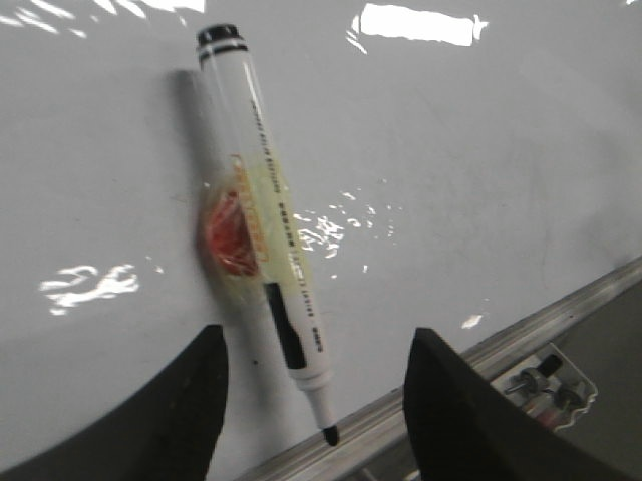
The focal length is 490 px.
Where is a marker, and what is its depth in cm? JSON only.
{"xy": [244, 139], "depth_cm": 14.8}
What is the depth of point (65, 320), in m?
0.138
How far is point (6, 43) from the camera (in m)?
0.134
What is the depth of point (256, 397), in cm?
17.6
